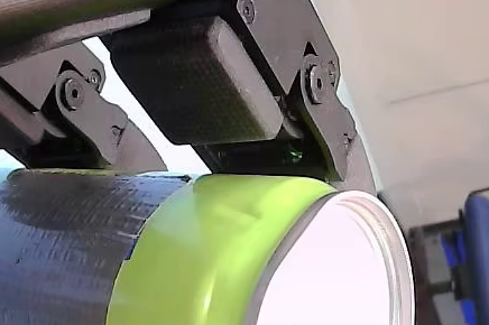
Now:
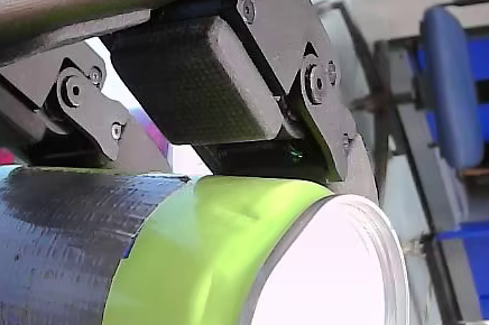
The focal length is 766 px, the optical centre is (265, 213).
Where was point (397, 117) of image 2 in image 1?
[434, 304]
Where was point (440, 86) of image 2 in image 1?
[482, 277]
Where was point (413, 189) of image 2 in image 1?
out of view
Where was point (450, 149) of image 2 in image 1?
out of view
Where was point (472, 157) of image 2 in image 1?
out of view
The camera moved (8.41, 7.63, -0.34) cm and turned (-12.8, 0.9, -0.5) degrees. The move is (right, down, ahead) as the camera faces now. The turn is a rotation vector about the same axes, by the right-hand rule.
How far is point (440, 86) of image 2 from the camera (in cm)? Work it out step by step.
Match in image 1: (482, 277)
Lens distortion: too large to triangulate
Depth: about 199.7 cm
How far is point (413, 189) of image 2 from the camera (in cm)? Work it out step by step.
Match in image 1: out of view, so can't triangulate
Depth: about 296.2 cm
